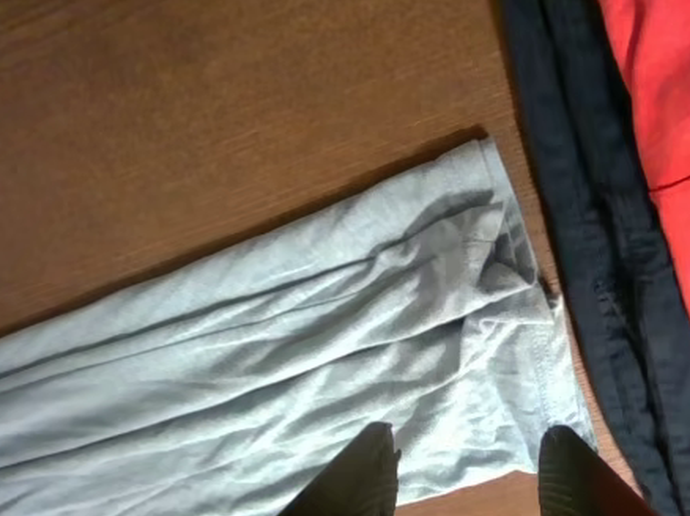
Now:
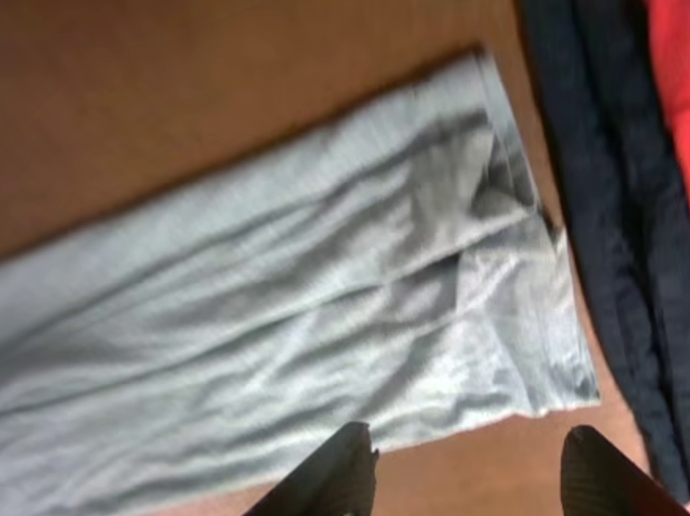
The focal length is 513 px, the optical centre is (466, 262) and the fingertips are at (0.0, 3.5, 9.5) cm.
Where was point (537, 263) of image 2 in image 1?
[536, 326]
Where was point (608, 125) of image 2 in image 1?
[599, 200]
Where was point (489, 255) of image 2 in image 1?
[491, 319]
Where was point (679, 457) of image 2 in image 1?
[678, 513]
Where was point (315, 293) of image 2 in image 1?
[330, 351]
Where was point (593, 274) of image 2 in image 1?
[588, 337]
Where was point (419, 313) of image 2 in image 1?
[424, 373]
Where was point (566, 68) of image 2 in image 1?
[559, 151]
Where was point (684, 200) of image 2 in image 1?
[670, 268]
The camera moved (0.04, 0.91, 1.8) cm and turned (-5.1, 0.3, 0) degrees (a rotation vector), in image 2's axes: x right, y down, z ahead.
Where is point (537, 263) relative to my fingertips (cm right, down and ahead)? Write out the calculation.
Match in image 1: (536, 326)
Lens distortion: small
Without the rotation = (536, 326) rotated by (5.1, -0.3, 0) degrees = (533, 280)
Disparity in y = 280 - 263 = 17 px
Pixels from centre = 280 - 262 = 18 px
Depth = (focal length × move down - pixels from centre × move ahead) / disparity = (513 × 0.91 - 18 × 1.8) / 17 = (466.83 - 32.4) / 17 = 434.43 / 17 = 25.6 cm
Right of the camera = (x - centre x) × depth / focal length = (537 - 466) × 25.6 / 513 = 3.5 cm
Down from the camera = (y - centre y) × depth / focal length = (263 - 262) × 25.6 / 513 = 0.0 cm
From the fingertips = (right, down, depth) - fingertips = (3.5, 0.0, 25.6) - (0.0, 3.5, 9.5) = (3.5, -3.5, 16.1) cm
Between the fingers? no
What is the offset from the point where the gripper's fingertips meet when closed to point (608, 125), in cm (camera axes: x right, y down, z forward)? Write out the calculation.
Match in image 1: (599, 200)
Lens distortion: small
Without the rotation = (599, 200) rotated by (5.1, -0.3, 0) degrees = (598, 153)
Disparity in y = 153 - 125 = 28 px
Pixels from centre = 153 - 262 = -109 px
Depth = (focal length × move down - pixels from centre × move ahead) / disparity = (513 × 0.91 - (-109) × 1.8) / 28 = (466.83 - (-196.2)) / 28 = 663.03 / 28 = 23.7 cm
Right of the camera = (x - centre x) × depth / focal length = (608 - 466) × 23.7 / 513 = 6.6 cm
Down from the camera = (y - centre y) × depth / focal length = (125 - 262) × 23.7 / 513 = -6.3 cm
From the fingertips = (right, down, depth) - fingertips = (6.6, -6.3, 23.7) - (0.0, 3.5, 9.5) = (6.6, -9.8, 14.2) cm
Between the fingers? no
